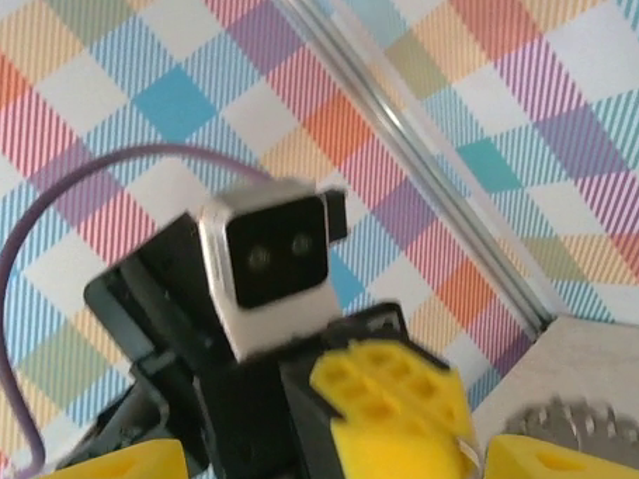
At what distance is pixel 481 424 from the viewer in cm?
81.8

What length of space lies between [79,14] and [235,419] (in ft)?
2.401

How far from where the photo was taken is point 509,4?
1.866 ft

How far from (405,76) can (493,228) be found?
28.8cm

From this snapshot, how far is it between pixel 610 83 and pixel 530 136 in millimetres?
146

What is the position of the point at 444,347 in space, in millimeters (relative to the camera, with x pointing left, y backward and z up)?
(-210, -919, -182)

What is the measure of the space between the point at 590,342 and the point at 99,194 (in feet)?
2.423

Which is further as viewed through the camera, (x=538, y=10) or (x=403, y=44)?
(x=403, y=44)

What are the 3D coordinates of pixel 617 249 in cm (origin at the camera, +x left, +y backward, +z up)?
(-37.8, -69.3, -1.3)

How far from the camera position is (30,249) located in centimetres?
73.5

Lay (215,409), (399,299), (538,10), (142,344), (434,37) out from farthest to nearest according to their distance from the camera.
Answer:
(399,299), (434,37), (538,10), (142,344), (215,409)

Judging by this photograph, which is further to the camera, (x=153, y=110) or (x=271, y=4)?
(x=271, y=4)

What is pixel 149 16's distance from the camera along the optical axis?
31.02 inches

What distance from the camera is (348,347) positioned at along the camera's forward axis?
0.684 ft

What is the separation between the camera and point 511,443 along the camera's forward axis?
83 millimetres

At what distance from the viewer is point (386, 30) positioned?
75.3 cm

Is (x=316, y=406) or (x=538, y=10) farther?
(x=538, y=10)

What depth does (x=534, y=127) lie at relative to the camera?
0.661 meters

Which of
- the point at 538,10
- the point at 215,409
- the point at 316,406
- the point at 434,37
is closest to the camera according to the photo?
the point at 316,406

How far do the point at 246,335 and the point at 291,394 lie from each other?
0.034 m

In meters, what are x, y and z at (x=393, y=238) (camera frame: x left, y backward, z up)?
(-0.121, -0.894, 0.002)

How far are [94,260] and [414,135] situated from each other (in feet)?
1.675

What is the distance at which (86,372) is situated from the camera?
75.1 centimetres
